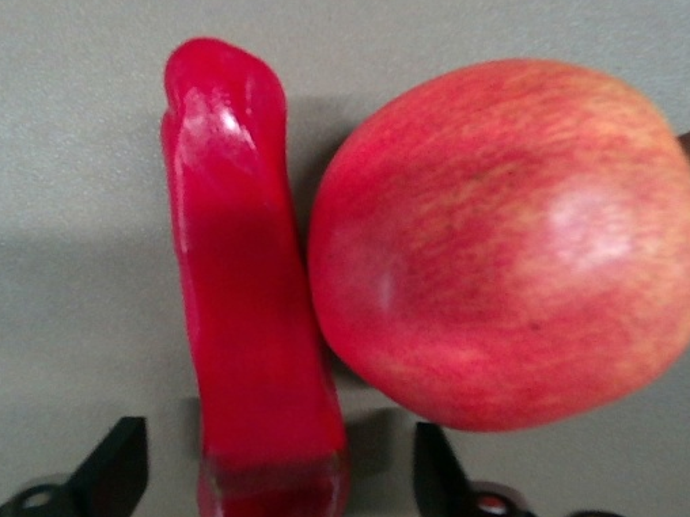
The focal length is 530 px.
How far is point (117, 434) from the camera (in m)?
0.141
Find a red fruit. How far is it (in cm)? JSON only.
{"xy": [507, 257], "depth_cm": 8.3}
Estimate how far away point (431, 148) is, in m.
0.089
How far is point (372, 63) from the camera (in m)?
0.144
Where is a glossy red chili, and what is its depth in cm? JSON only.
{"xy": [275, 470], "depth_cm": 12.7}
